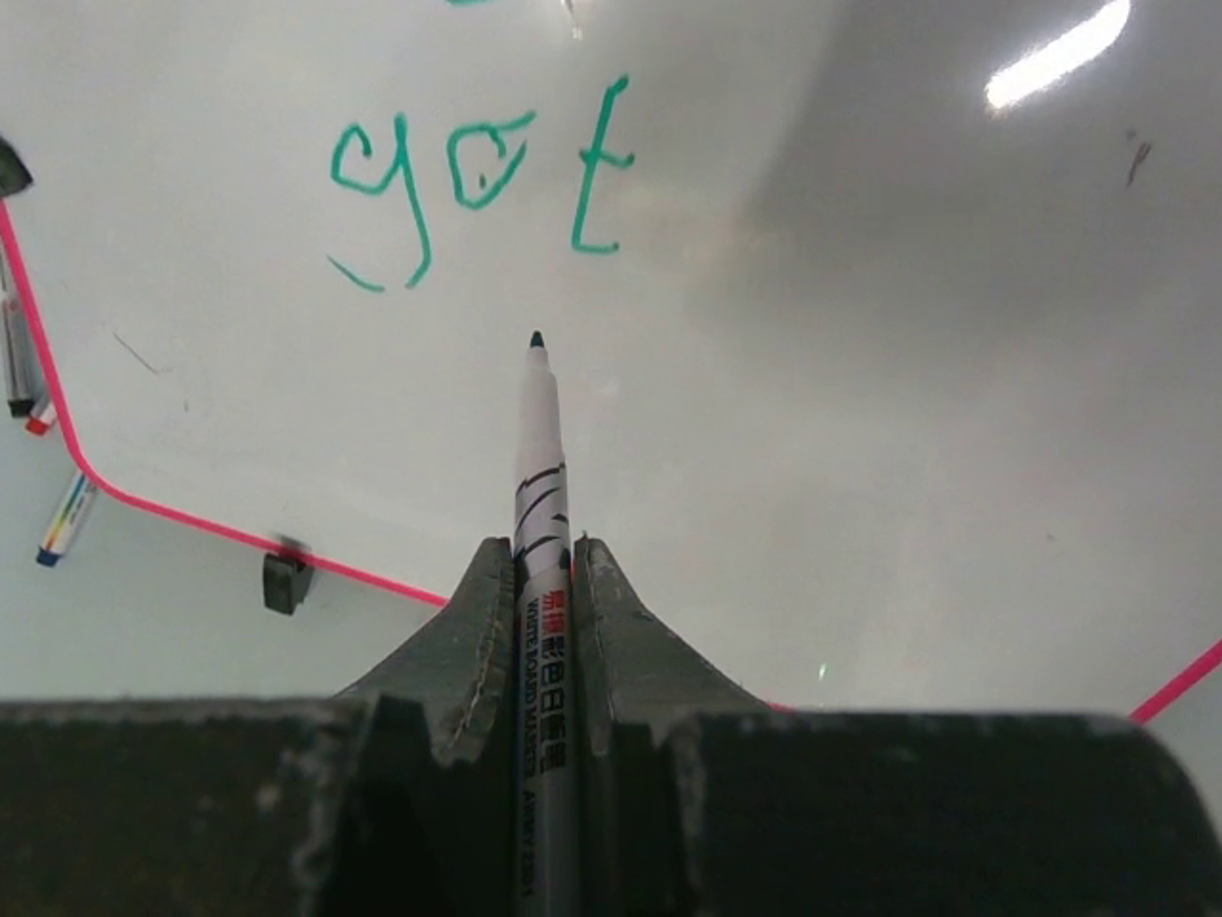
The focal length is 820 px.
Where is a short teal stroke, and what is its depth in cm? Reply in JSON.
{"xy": [482, 128], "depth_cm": 21.3}
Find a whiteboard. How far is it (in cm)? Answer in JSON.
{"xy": [953, 358], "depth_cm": 21.6}
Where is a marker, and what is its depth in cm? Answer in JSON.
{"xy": [537, 682], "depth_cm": 8.4}
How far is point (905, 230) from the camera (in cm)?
20.0
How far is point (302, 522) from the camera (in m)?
0.334
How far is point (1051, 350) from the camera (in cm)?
20.8
